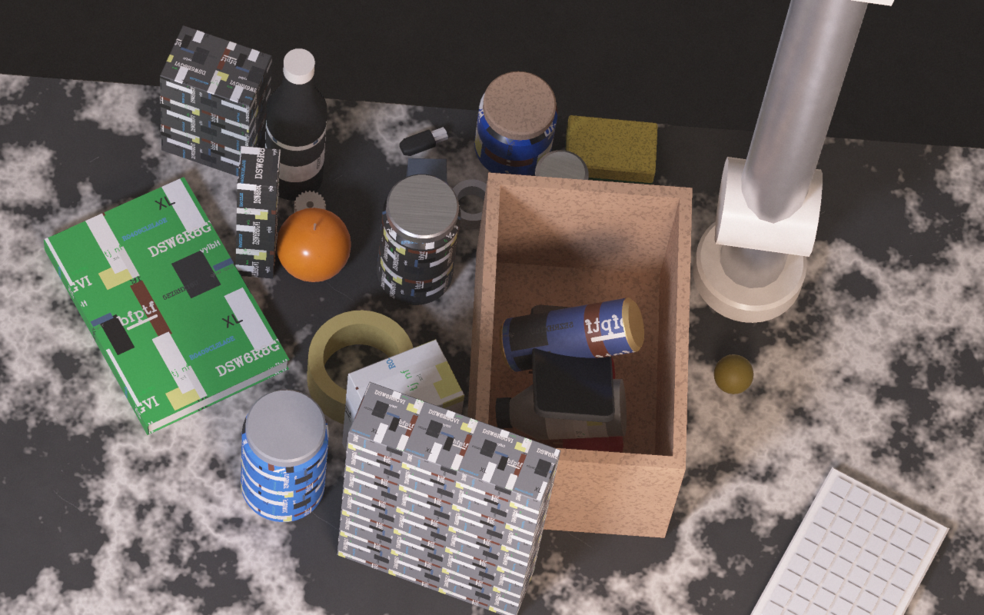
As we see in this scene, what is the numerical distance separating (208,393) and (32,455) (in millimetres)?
182

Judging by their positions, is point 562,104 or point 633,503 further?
point 562,104

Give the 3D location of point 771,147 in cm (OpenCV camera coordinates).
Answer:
(26.3, -15.0, 334.6)

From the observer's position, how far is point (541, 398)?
11.140ft

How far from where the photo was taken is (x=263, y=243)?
11.555 feet

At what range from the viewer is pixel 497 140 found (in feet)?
11.790

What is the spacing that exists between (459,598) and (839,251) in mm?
553

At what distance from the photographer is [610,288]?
361.2 cm

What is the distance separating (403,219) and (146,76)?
1.125 meters

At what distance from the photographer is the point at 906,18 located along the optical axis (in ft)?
15.196

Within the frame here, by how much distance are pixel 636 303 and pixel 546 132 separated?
19.5cm

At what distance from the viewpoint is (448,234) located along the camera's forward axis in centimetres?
347.8

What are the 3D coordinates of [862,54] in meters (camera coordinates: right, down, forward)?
(0.479, -0.326, 4.602)

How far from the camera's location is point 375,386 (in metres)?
3.224

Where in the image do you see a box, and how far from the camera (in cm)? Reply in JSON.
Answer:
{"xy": [257, 211], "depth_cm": 346.2}

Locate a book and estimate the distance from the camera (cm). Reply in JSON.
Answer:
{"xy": [166, 305], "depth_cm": 354.5}

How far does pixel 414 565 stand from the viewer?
341.9 centimetres

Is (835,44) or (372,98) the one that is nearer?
(835,44)

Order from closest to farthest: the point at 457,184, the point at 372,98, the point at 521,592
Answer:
the point at 521,592, the point at 457,184, the point at 372,98
